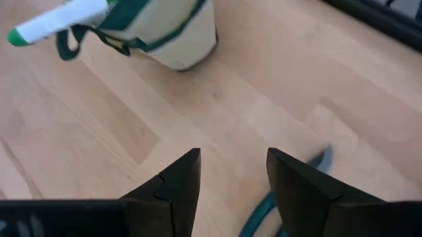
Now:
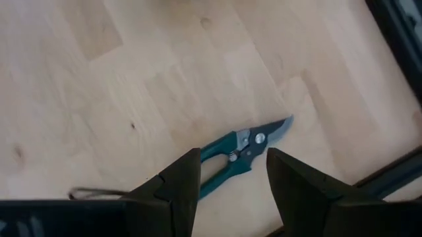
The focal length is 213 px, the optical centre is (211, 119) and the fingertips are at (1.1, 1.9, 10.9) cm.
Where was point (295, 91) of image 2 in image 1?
[321, 119]
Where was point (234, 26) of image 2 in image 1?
[243, 89]
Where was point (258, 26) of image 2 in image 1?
[266, 82]
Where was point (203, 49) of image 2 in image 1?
[224, 118]
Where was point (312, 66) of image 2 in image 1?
[329, 91]
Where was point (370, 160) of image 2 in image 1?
out of view
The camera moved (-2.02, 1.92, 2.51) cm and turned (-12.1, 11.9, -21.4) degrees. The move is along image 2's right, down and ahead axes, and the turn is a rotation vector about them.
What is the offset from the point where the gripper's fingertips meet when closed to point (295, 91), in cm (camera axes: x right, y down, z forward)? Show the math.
Match in image 1: (321, 119)
Lens distortion: small
With the camera's turn undone = (321, 119) rotated by (12.1, -11.9, 21.4) degrees = (272, 106)
Disparity in x = 272 - 295 = -23 px
Pixels from centre = 272 - 211 = 61 px
Depth = (focal length × move right - pixels from centre × move ahead) / disparity = (213 × (-2.02) - 61 × 2.51) / (-23) = (-430.26 - 153.11) / (-23) = -583.37 / (-23) = 25.4 cm
Right of the camera = (x - centre x) × depth / focal length = (295 - 211) × 25.4 / 213 = 10.0 cm
Down from the camera = (y - centre y) × depth / focal length = (91 - 119) × 25.4 / 213 = -3.3 cm
Offset = (right, down, depth) - fingertips = (10.0, -3.3, 25.4) - (1.1, 1.9, 10.9) = (8.9, -5.2, 14.5) cm
If I closed now, would that point be between the fingertips? no
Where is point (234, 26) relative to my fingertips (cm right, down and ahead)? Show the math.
Match in image 1: (243, 89)
Lens distortion: small
With the camera's turn undone = (243, 89) rotated by (12.1, -11.9, 21.4) degrees = (217, 49)
Disparity in y = 49 - 26 = 23 px
Pixels from centre = 49 - 119 = -70 px
Depth = (focal length × move down - pixels from centre × move ahead) / disparity = (213 × 1.92 - (-70) × 2.51) / 23 = (408.96 - (-175.7)) / 23 = 584.66 / 23 = 25.4 cm
Right of the camera = (x - centre x) × depth / focal length = (234 - 211) × 25.4 / 213 = 2.7 cm
Down from the camera = (y - centre y) × depth / focal length = (26 - 119) × 25.4 / 213 = -11.1 cm
Offset = (right, down, depth) - fingertips = (2.7, -11.1, 25.4) - (1.1, 1.9, 10.9) = (1.6, -13.0, 14.5) cm
If I closed now, would that point be between the fingertips? no
